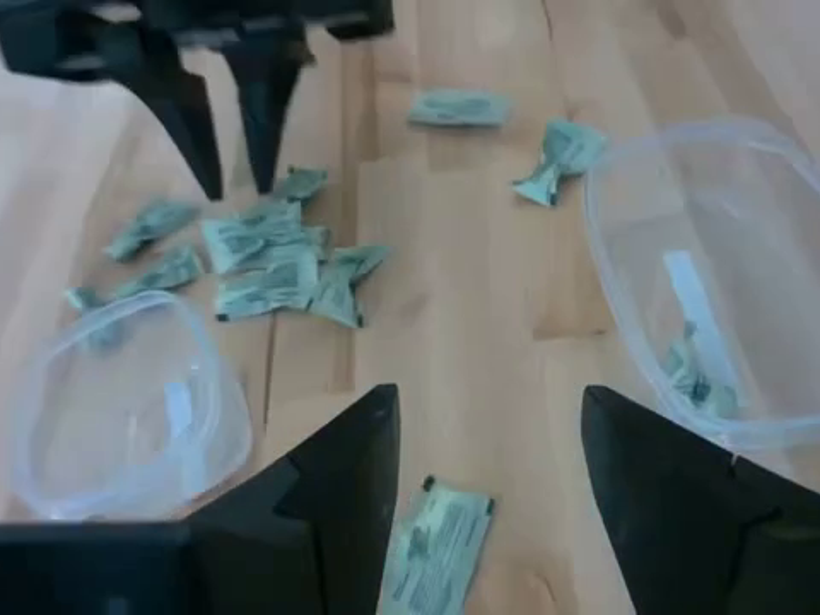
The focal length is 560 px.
[INFO] the small bin near (735,257) forward separation from fingertips along the tool axis: 163 mm.
[INFO] the small bin near (735,257) L-R distance from jaws: Right 131 mm.
